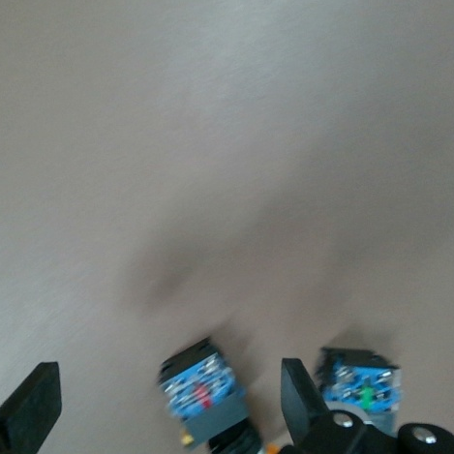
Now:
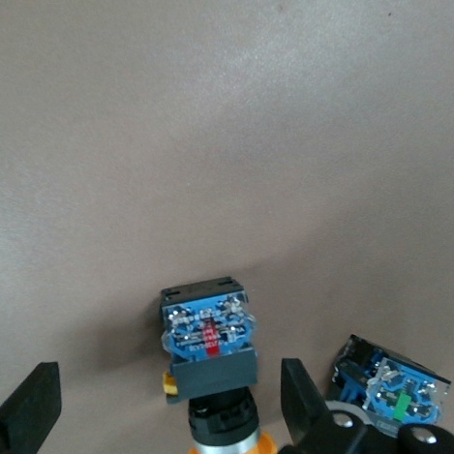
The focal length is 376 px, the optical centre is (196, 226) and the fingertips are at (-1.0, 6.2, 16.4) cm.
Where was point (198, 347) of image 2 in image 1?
[195, 405]
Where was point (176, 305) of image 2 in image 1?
[170, 379]
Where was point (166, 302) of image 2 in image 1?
[163, 377]
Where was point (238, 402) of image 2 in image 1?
[239, 434]
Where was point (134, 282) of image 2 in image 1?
[137, 366]
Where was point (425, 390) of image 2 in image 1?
[382, 379]
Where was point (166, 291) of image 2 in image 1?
[163, 365]
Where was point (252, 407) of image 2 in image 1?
[253, 432]
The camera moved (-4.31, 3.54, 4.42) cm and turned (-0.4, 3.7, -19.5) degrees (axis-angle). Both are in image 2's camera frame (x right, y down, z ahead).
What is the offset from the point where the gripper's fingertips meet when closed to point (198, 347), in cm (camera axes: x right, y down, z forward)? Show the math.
Same point in image 1: (195, 405)
Lens distortion: small
With the camera's turn undone = (195, 405) rotated by (0.4, -3.7, 19.5) degrees = (112, 388)
Disparity in x = 112 - 198 = -86 px
Pixels from centre = 112 - 196 = -84 px
Depth = (focal length * move right - pixels from centre * move ahead) / disparity = (376 * (-4.31) - (-84) * 4.42) / (-86) = (-1620.56 - (-371.28)) / (-86) = -1249.28 / (-86) = 14.5 cm
Right of the camera = (x - centre x) * depth / focal length = (198 - 196) * 14.5 / 376 = 0.1 cm
Down from the camera = (y - centre y) * depth / focal length = (347 - 226) * 14.5 / 376 = 4.7 cm
Offset = (right, down, depth) - fingertips = (0.1, 4.7, 14.5) - (-1.0, 6.2, 16.4) = (1.1, -1.5, -1.9) cm
Between the fingers? maybe
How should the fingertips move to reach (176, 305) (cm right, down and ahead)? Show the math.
Same point in image 1: (170, 379)
Lens distortion: small
With the camera's turn undone = (170, 379) rotated by (0.4, -3.7, 19.5) degrees = (96, 356)
Disparity in x = 96 - 176 = -80 px
Pixels from centre = 96 - 196 = -100 px
Depth = (focal length * move right - pixels from centre * move ahead) / disparity = (376 * (-4.31) - (-100) * 4.42) / (-80) = (-1620.56 - (-442)) / (-80) = -1178.56 / (-80) = 14.7 cm
Right of the camera = (x - centre x) * depth / focal length = (176 - 196) * 14.7 / 376 = -0.8 cm
Down from the camera = (y - centre y) * depth / focal length = (305 - 226) * 14.7 / 376 = 3.1 cm
Offset = (right, down, depth) - fingertips = (-0.8, 3.1, 14.7) - (-1.0, 6.2, 16.4) = (0.2, -3.1, -1.7) cm
Between the fingers? no
